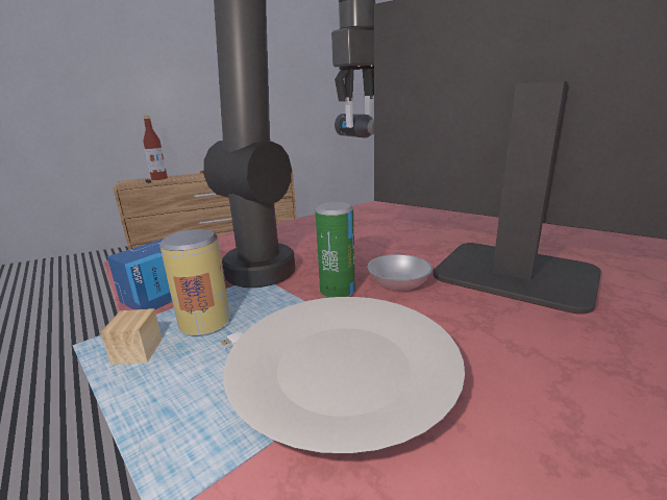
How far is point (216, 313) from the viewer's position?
0.473 m

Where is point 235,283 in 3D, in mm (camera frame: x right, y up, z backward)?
(-155, -53, -597)

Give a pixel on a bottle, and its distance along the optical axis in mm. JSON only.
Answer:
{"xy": [359, 127], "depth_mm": 770}

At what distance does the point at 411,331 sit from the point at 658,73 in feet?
1.333

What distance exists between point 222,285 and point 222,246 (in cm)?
31.8

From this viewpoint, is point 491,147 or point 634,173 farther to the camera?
point 491,147

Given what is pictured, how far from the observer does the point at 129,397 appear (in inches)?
15.01

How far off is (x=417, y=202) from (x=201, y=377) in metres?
0.440

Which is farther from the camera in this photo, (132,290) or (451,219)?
(451,219)

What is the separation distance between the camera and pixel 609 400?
0.354m

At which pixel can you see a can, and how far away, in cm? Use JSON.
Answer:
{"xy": [196, 281], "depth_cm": 44.6}

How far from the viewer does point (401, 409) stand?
339 mm

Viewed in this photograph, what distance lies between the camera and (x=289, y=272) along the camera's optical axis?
0.616m

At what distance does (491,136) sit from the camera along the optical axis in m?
0.556

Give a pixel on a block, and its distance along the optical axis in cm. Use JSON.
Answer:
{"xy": [131, 336], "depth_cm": 41.9}

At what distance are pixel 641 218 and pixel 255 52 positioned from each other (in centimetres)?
54.5

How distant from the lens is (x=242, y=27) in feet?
1.625

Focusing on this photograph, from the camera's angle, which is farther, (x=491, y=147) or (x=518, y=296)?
(x=491, y=147)

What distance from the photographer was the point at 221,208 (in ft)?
6.320

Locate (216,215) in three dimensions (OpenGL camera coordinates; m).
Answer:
(-0.594, 0.177, -1.928)
